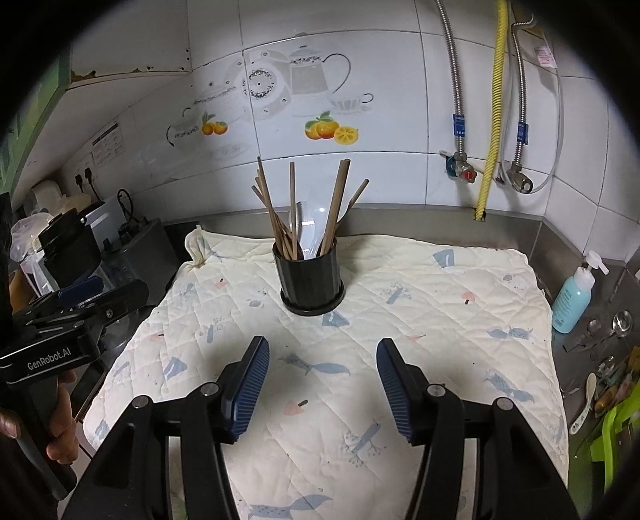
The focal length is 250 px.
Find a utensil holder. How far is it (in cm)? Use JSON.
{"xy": [312, 284], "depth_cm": 36.9}
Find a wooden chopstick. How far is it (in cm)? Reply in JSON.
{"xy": [343, 170], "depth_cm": 27.1}
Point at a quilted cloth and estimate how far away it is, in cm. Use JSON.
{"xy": [321, 450], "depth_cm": 23.0}
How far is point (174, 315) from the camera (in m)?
0.43
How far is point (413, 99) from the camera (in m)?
0.33
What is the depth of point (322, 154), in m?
0.43
